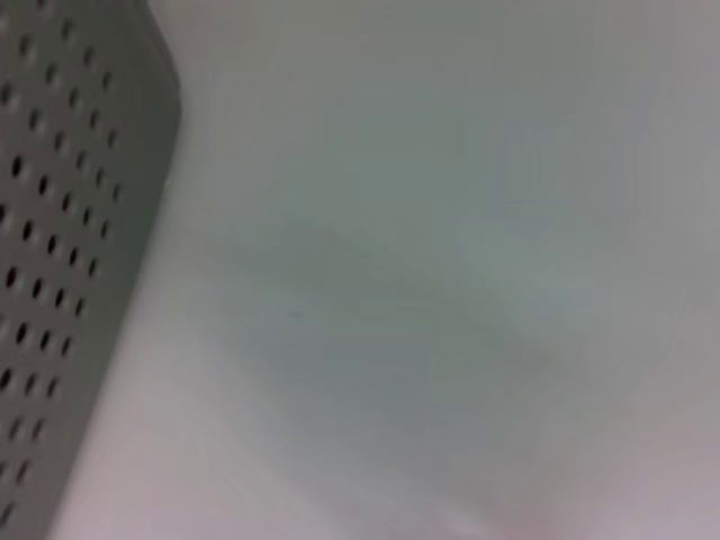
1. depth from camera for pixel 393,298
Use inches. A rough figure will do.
8 inches
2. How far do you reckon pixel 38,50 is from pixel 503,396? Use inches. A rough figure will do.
6 inches
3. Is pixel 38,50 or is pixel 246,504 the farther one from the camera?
pixel 246,504
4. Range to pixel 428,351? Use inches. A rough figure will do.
8 inches
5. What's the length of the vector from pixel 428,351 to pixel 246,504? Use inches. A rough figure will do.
3 inches
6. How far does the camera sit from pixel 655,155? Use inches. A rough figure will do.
8 inches
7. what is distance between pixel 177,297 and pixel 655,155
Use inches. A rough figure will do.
6 inches
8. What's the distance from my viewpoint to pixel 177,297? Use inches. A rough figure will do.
8 inches
